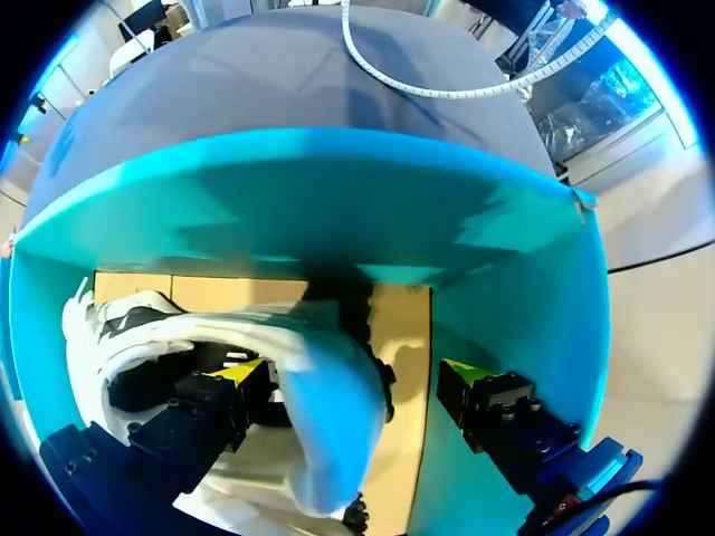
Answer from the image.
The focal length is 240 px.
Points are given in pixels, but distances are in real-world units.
Between pixel x=428, y=418 and pixel x=520, y=312, the distance is 124 millimetres.
Pixel x=486, y=101 sits 236 millimetres from the camera.
As the crow flies, pixel x=318, y=75 to pixel x=341, y=160 is 286 millimetres.
Pixel x=428, y=418 has a depth from the camera of 154 millimetres.
The direct distance between pixel x=226, y=125 and pixel x=426, y=229 works out to 248 millimetres.
Measured from the camera, pixel x=318, y=75 is 212 millimetres away.
Measured from the camera, pixel x=226, y=125 is 189 millimetres away.
The picture puts pixel x=426, y=229 at a depth of 69 millimetres.
